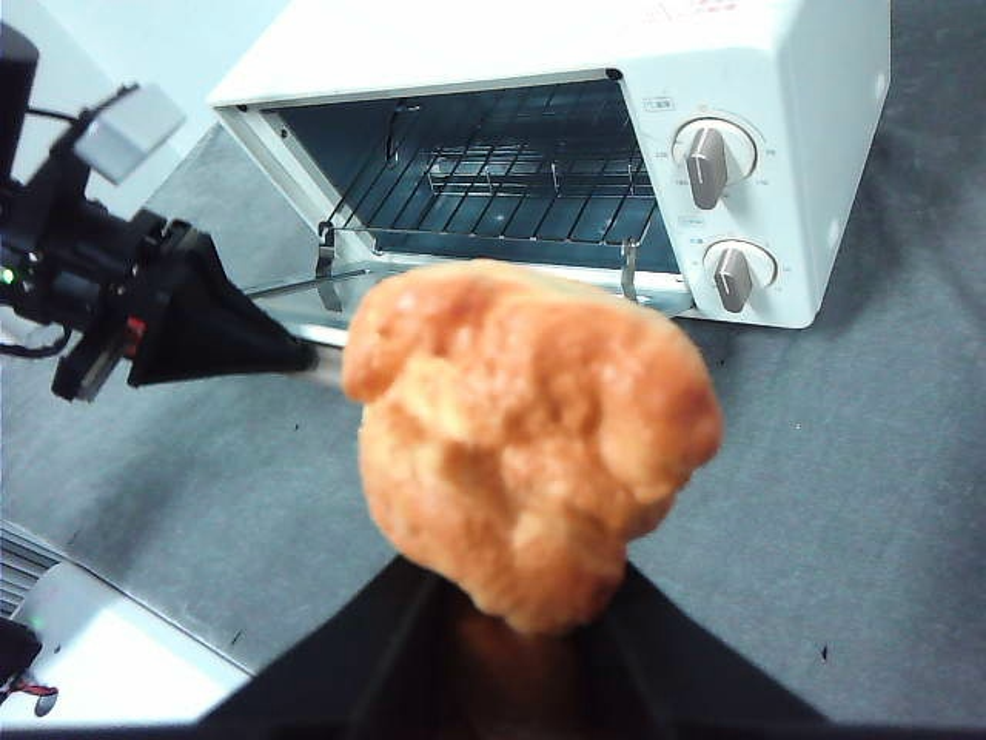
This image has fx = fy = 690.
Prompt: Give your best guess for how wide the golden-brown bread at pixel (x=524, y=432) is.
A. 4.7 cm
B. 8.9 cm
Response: A. 4.7 cm

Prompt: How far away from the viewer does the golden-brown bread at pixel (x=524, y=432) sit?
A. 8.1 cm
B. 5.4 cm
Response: A. 8.1 cm

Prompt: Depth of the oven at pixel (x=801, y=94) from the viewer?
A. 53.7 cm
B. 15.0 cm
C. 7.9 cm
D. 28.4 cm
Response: D. 28.4 cm

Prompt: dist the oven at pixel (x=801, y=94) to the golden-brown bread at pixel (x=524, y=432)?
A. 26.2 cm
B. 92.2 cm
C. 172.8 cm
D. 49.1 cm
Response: A. 26.2 cm

